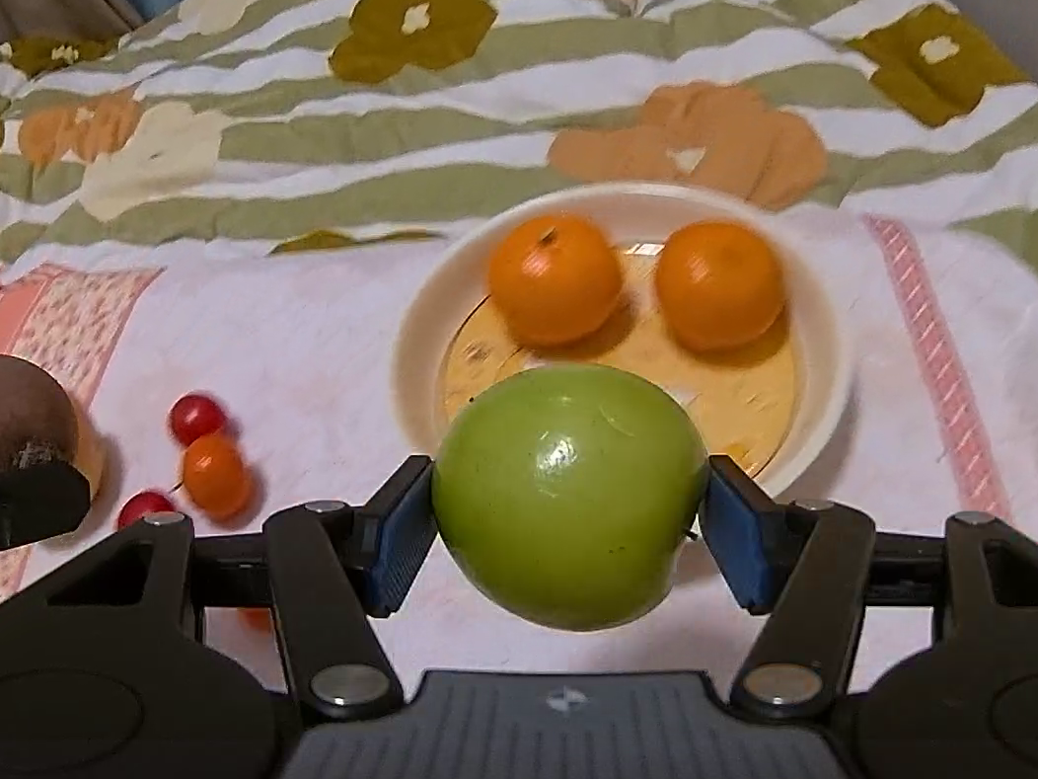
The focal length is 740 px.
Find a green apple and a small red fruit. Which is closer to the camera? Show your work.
Green apple: at (571, 475), depth: about 11.4 cm
Small red fruit: at (193, 418), depth: about 31.8 cm
Compare the depths: 11.4 < 31.8
Answer: green apple
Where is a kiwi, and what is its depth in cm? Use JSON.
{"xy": [1, 413], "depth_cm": 14.7}
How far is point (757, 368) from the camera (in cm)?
31.6
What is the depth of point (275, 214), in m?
0.785
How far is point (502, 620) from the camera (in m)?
0.258
